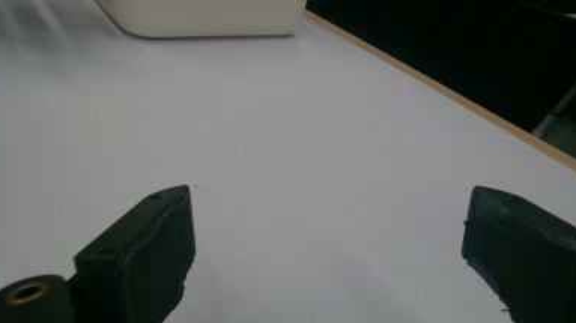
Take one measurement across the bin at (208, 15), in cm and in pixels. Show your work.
True span ≈ 23.4 cm
Edges: (110, 19), (301, 19)
Apparent span = 301 − 110 = 191 px
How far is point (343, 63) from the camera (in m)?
0.43
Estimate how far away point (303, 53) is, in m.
0.43
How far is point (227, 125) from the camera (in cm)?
26.4
